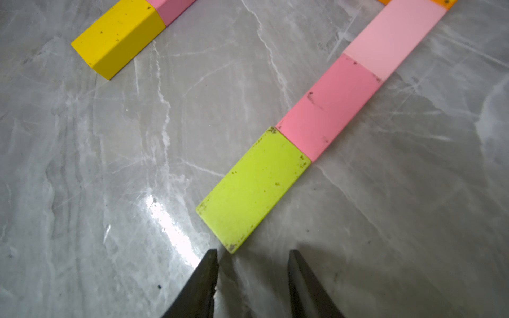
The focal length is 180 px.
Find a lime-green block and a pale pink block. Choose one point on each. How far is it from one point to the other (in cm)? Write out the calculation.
Lime-green block: at (254, 189), depth ≈ 9.5 cm
Pale pink block: at (394, 39), depth ≈ 10.6 cm
Offset in the image plane ≈ 11.6 cm
Depth offset = 10.6 - 9.5 = 1.1 cm
Distance = √(offset in the image plane² + depth offset²) = √(11.6² + 1.1²) = 11.7 cm
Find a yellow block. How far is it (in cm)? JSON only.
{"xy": [118, 35], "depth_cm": 12.7}
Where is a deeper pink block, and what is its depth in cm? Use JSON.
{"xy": [330, 107], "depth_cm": 10.1}
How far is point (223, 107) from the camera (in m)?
0.124
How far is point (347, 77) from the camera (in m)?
0.104
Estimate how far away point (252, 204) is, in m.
0.093
